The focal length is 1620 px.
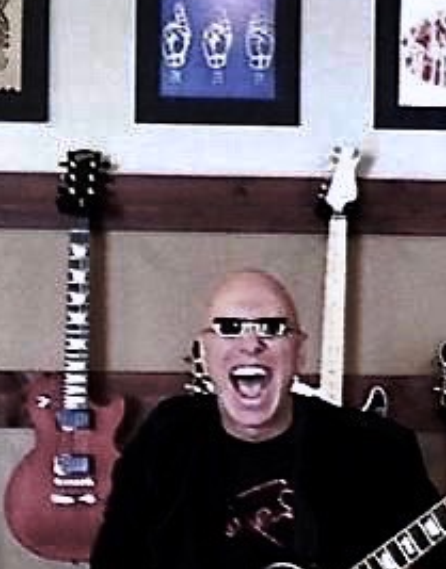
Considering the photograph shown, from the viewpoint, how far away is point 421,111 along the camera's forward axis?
3.31 metres

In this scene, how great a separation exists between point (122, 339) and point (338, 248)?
1.55ft

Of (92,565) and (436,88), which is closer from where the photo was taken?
(92,565)

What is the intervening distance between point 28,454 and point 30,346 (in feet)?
0.73

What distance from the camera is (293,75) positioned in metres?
3.29

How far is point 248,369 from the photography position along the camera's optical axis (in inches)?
98.6

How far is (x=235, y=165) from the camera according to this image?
3.29 meters

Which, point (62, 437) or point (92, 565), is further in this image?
point (62, 437)

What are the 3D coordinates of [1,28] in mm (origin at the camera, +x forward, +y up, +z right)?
(3269, 516, -447)

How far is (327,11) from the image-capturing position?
3300 millimetres

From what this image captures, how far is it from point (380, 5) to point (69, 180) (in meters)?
0.73

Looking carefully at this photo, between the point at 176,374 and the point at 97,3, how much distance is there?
0.77 metres

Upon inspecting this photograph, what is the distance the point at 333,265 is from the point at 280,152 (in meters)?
0.26

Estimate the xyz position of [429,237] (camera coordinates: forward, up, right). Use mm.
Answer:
(3298, 96, 422)

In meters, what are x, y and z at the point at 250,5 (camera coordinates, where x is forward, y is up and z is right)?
(3.28, 0.57, 0.06)

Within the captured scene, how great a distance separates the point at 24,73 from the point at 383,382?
3.14 ft

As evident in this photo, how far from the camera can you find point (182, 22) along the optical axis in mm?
3277

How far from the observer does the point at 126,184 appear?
128 inches

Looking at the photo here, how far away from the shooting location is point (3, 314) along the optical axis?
3268 millimetres

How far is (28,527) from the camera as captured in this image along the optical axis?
3166 millimetres
